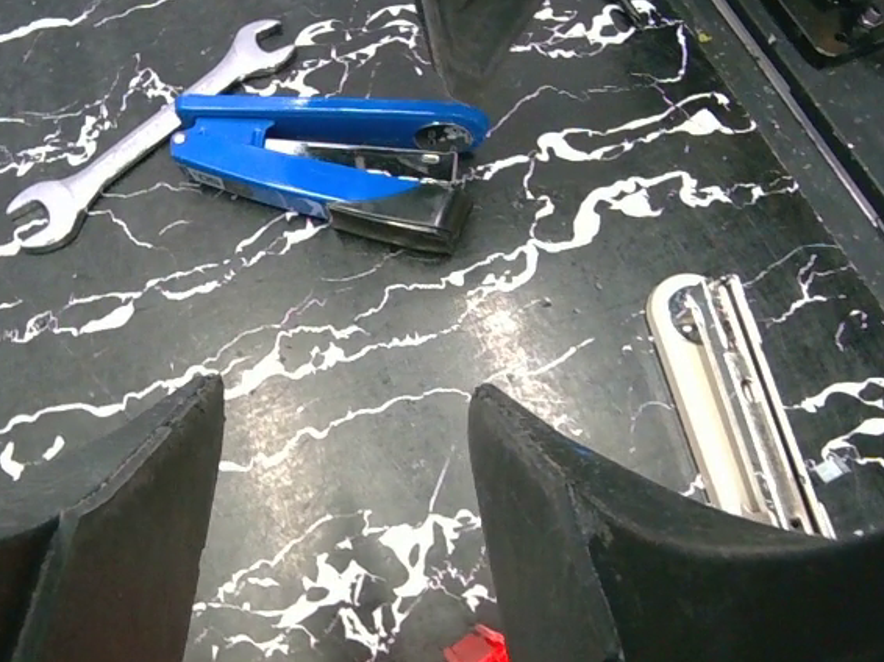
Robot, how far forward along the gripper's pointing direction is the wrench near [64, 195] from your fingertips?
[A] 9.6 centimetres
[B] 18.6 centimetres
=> B
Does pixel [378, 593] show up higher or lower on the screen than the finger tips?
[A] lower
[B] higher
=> A
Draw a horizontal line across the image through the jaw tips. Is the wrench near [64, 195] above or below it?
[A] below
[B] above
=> B
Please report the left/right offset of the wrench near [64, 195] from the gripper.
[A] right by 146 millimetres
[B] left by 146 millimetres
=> B
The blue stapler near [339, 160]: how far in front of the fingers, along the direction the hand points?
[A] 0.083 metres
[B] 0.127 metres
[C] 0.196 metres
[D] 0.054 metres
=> C
